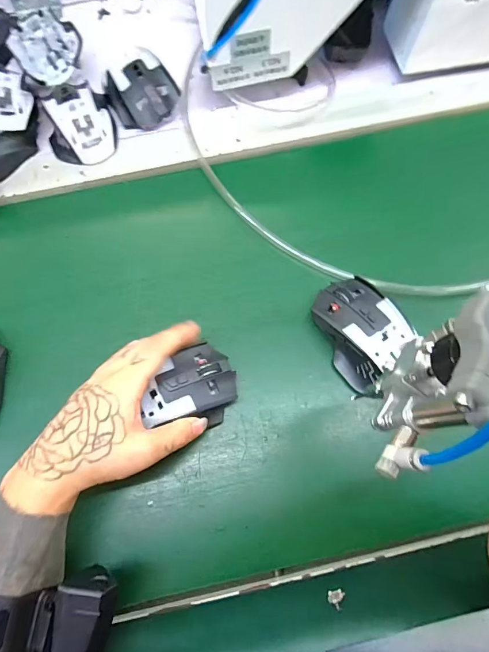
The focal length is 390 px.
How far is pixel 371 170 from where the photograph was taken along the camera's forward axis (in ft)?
1.820

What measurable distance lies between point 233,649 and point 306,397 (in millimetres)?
201

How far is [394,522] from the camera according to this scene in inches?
12.89

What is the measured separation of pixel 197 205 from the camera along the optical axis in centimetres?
42.6

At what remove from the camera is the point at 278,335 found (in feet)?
1.213

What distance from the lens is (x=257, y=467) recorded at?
0.326 m

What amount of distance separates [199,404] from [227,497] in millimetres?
83

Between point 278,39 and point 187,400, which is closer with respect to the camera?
point 187,400

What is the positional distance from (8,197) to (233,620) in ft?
1.490

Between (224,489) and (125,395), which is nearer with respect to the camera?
(125,395)

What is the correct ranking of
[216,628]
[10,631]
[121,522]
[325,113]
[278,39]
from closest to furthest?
1. [10,631]
2. [216,628]
3. [121,522]
4. [278,39]
5. [325,113]

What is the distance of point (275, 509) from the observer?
0.325 m

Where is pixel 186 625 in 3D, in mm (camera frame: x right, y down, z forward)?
(-44, 227, 276)

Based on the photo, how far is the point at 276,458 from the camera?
0.331 metres

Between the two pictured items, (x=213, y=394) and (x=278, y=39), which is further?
(x=278, y=39)

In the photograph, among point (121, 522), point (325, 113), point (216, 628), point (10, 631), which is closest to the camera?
point (10, 631)

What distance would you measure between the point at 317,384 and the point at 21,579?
263 mm

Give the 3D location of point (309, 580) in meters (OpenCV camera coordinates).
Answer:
(0.050, 0.196, 0.287)

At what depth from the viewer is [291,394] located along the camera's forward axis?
1.145ft

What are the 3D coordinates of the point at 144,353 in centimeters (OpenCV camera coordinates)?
(-7.7, 2.2, 29.1)

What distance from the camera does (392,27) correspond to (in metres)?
0.479

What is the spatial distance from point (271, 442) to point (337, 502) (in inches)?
3.07

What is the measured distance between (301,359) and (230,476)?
12.2 centimetres
